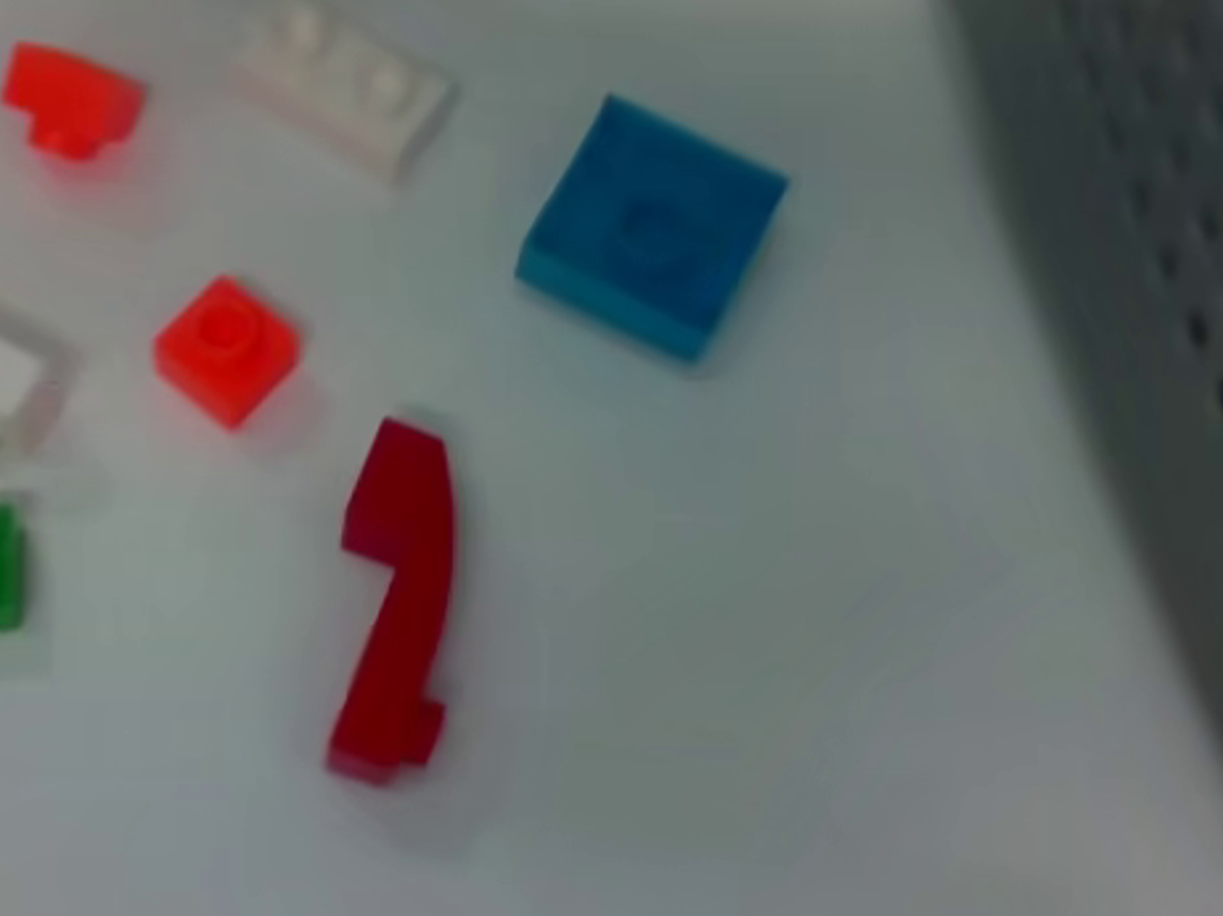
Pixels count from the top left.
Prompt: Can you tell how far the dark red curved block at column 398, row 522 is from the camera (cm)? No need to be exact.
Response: About 22 cm.

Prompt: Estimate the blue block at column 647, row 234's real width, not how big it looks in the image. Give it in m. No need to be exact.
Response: About 0.03 m.

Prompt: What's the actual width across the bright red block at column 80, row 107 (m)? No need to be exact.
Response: About 0.02 m.

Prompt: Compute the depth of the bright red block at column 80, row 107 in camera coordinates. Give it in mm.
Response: About 243 mm.

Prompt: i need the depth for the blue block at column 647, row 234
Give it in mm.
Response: About 245 mm.

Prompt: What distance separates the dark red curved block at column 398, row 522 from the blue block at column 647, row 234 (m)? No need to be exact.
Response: About 0.06 m.

